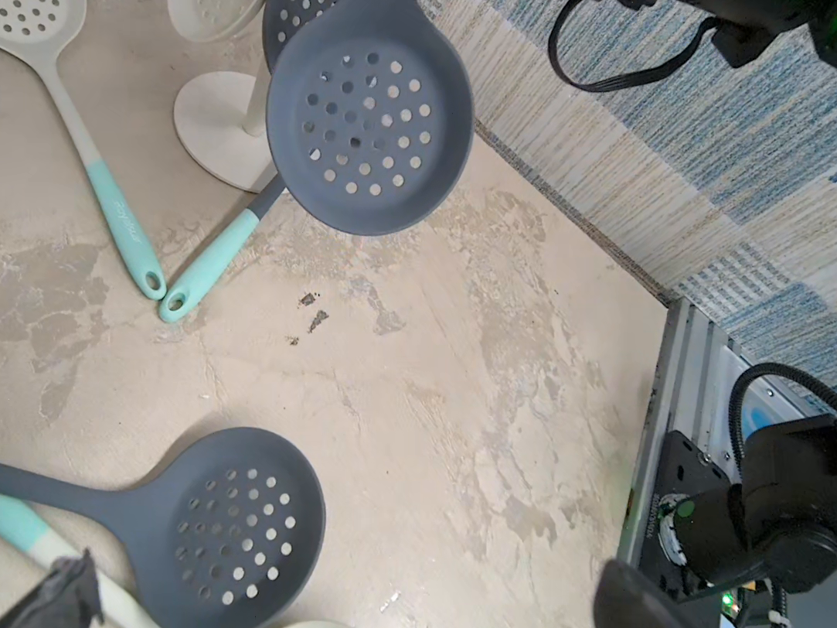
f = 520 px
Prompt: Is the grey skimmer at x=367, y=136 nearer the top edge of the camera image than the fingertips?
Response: Yes.

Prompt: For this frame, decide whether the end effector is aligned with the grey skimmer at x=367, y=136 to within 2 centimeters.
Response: No

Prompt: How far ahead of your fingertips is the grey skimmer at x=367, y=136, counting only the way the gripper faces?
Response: Looks like 208 millimeters.

